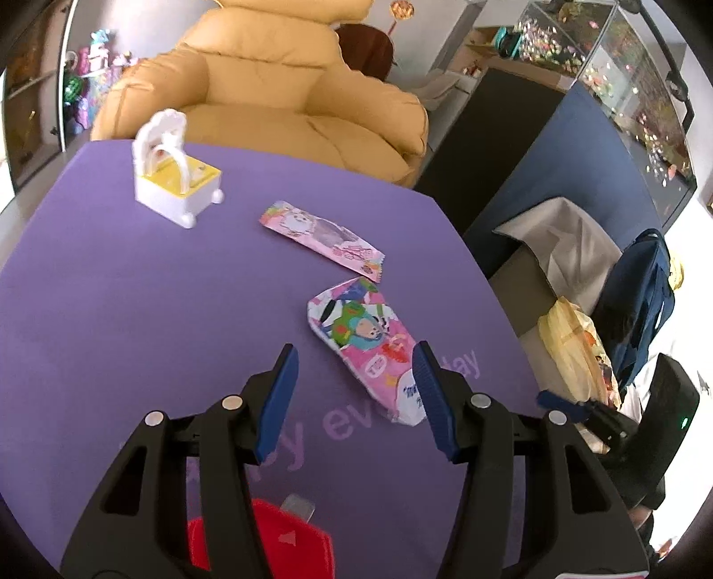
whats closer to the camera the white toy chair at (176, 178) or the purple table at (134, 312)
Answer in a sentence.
I'd say the purple table.
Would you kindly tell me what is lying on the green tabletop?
The tabletop is purple; pink printed packets lie on it
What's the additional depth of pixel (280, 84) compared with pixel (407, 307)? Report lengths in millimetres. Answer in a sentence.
Pixel (280, 84) sits 397mm further back.
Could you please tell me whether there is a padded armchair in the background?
Yes, there is a padded armchair behind the table.
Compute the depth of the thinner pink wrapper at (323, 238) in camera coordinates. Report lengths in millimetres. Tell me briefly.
About 228mm from the camera.
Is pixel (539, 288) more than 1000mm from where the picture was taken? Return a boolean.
false
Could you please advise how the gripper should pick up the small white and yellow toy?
Gently, gripping its sides
